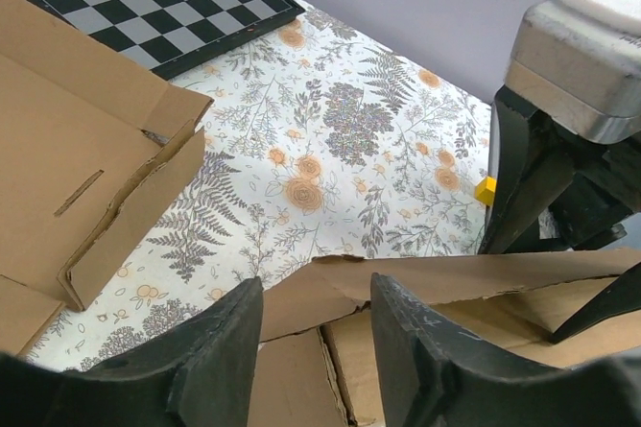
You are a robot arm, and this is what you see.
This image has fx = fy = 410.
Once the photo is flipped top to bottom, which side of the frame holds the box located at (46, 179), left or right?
Left

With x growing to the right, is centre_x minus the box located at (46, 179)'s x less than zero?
No

